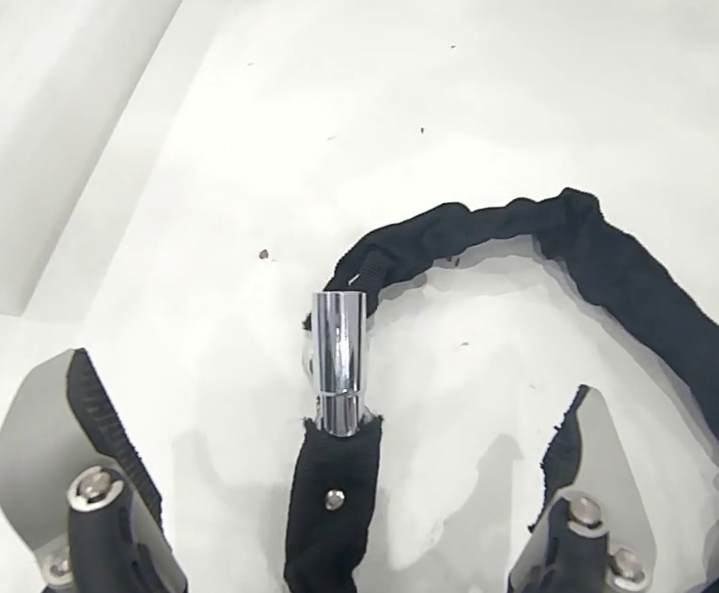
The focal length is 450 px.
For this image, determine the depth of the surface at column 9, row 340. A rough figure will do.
That's 8 inches.
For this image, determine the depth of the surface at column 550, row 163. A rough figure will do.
That's 9 inches.
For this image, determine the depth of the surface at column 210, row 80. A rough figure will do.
That's 11 inches.
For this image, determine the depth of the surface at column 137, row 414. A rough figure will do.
That's 7 inches.
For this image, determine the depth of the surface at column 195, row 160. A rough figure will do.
That's 9 inches.
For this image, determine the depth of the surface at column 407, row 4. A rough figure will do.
That's 12 inches.
